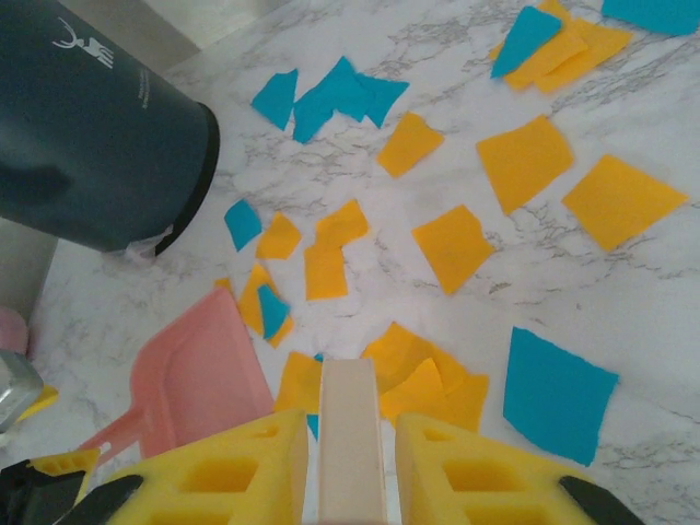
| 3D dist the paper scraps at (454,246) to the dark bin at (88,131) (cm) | 35 |
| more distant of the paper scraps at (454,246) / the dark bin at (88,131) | dark bin |
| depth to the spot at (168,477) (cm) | 6 |
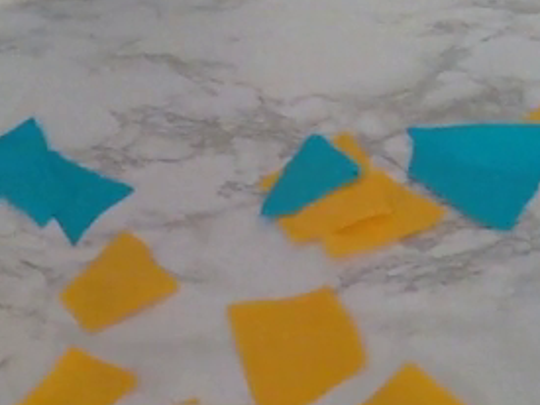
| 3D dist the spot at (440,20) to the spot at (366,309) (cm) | 23 |
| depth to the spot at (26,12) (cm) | 57 |
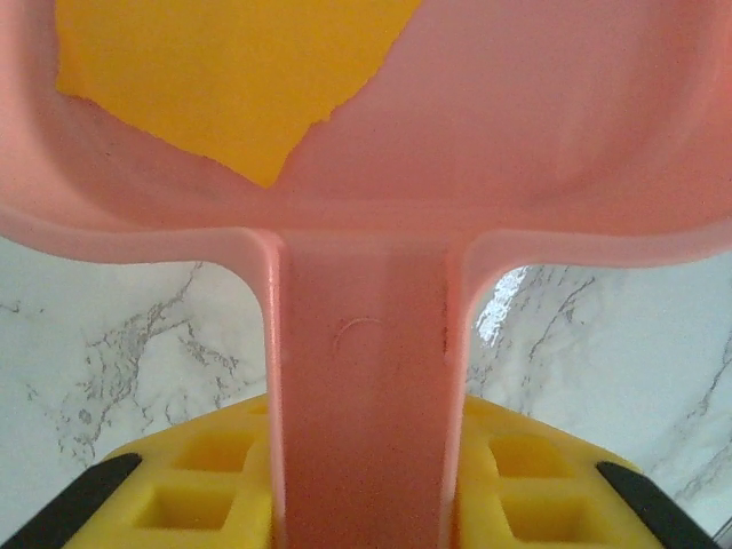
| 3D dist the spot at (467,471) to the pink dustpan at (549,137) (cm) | 7 |
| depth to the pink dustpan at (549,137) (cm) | 9 |
